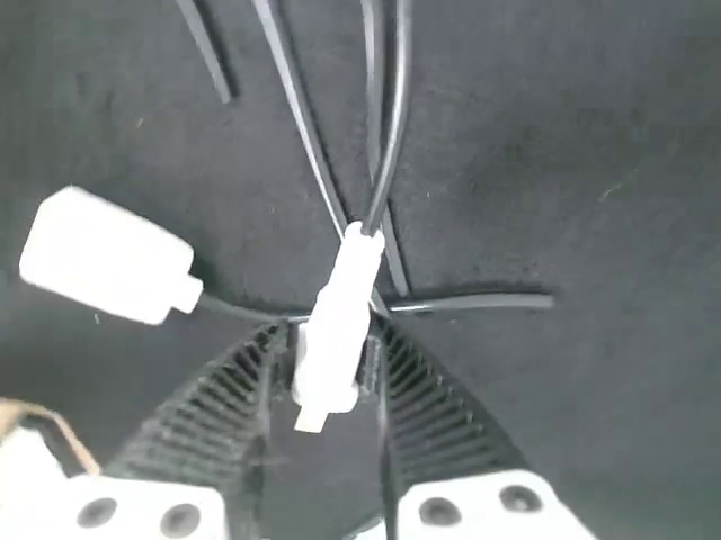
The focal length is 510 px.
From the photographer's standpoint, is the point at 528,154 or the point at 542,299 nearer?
the point at 528,154

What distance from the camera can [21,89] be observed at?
0.167 metres

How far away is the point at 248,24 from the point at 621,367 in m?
0.181

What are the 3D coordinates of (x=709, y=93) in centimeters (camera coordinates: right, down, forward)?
(10.9, -5.2, 15.7)

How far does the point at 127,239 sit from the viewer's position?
17.4 cm

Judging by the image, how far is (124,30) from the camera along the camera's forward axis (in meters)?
0.158

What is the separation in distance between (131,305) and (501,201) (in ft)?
0.433

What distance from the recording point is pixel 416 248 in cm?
18.3

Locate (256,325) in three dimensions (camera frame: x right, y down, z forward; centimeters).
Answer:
(-3.8, 2.5, 19.9)

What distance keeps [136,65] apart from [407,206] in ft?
0.321

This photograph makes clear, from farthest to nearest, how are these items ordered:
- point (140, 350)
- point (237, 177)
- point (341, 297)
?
point (140, 350)
point (237, 177)
point (341, 297)

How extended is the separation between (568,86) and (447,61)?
0.038 meters

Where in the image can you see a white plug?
(340, 287)

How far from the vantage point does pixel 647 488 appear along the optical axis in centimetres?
22.3

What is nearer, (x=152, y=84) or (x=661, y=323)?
(x=152, y=84)

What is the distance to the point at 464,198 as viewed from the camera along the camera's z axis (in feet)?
0.572

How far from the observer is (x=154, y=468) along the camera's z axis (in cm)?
8.1

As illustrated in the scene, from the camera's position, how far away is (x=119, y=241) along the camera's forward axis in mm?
173
